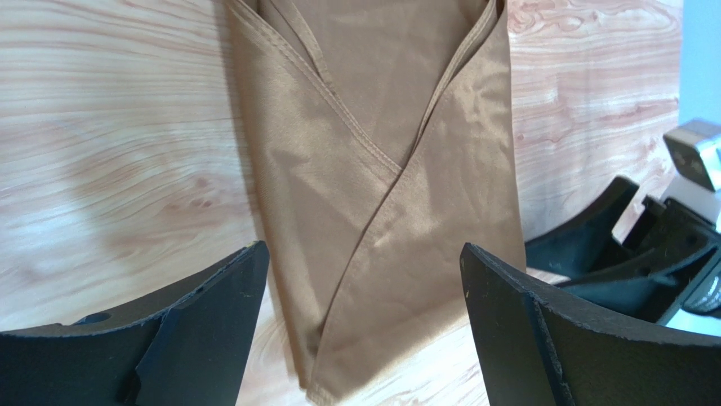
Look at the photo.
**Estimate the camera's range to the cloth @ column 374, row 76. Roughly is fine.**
24 cm

